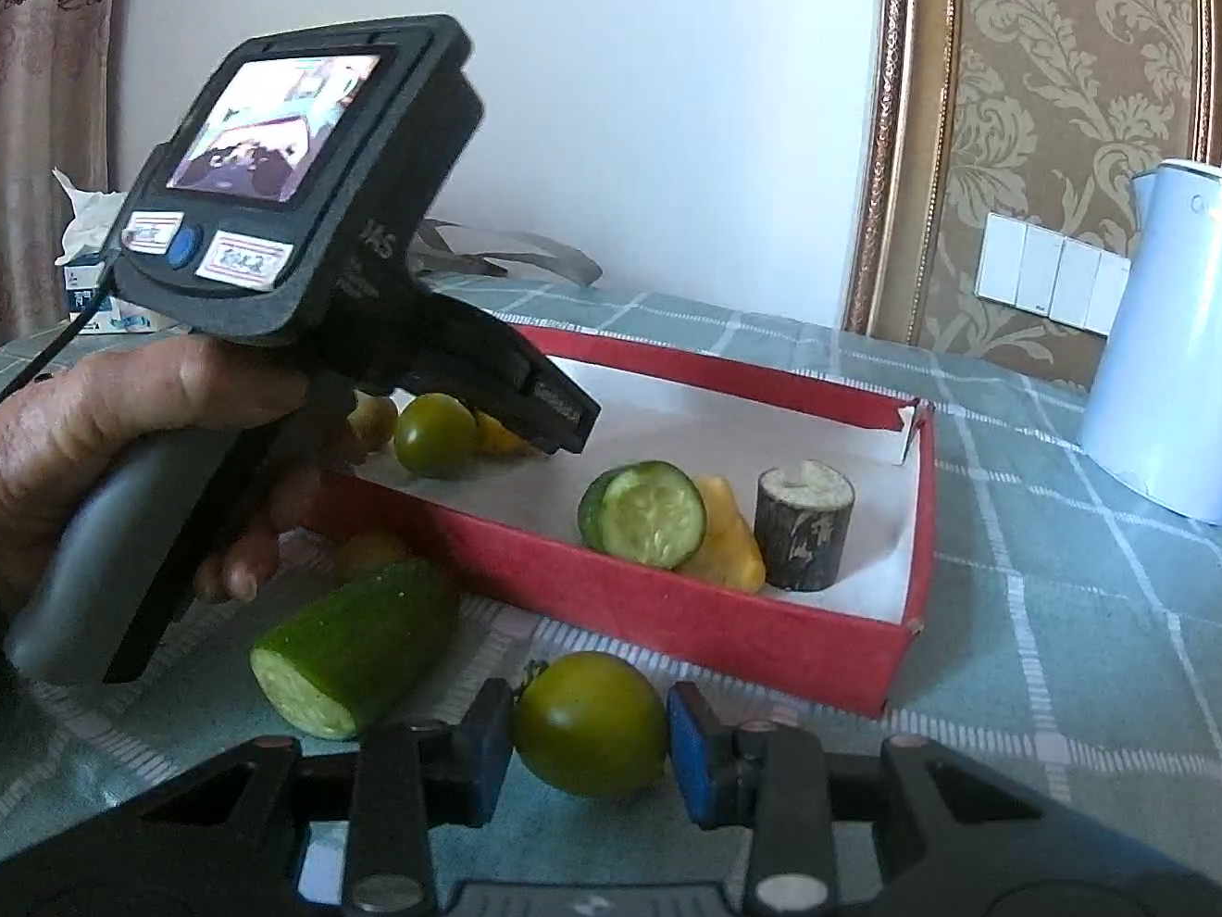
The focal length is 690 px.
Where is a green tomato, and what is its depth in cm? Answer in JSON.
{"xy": [592, 719], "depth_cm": 13.1}
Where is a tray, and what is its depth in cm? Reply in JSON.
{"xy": [704, 414], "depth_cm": 36.0}
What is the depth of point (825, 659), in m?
0.182
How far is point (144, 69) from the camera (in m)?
0.840
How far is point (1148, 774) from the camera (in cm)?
16.2
